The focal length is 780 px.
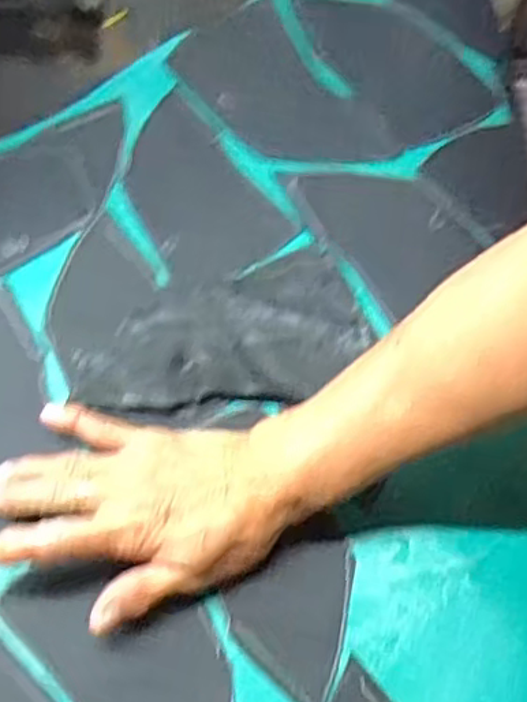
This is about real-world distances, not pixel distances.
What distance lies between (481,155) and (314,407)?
259 mm

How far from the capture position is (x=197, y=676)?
39.5cm

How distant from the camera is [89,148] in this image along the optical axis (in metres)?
0.564

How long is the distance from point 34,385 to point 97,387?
4.6 cm

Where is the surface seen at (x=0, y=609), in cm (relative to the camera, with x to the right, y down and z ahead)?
(-14.2, 14.0, 40.3)

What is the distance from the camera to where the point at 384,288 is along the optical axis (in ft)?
1.670

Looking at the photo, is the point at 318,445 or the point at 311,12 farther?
the point at 311,12

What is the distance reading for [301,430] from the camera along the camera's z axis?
1.347 feet

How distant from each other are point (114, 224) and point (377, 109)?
0.209 m

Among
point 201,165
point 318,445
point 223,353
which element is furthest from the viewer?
point 201,165

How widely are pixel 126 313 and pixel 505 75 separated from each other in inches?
13.17

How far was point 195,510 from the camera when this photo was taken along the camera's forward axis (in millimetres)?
401

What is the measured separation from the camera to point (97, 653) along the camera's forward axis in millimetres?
393

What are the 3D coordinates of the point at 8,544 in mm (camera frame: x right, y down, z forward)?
(-130, 99, 383)

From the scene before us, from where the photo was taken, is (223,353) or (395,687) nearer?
(395,687)

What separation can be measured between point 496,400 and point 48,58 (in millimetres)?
470

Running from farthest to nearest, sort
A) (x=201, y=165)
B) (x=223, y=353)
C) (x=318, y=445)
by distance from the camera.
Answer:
(x=201, y=165)
(x=223, y=353)
(x=318, y=445)

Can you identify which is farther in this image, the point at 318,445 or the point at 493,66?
the point at 493,66

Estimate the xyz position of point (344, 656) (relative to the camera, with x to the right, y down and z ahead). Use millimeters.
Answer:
(43, 163, 409)

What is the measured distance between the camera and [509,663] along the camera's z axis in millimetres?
420

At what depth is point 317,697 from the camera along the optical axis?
1.307 ft

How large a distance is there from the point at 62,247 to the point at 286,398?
186 millimetres

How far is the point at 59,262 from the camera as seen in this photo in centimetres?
52.3
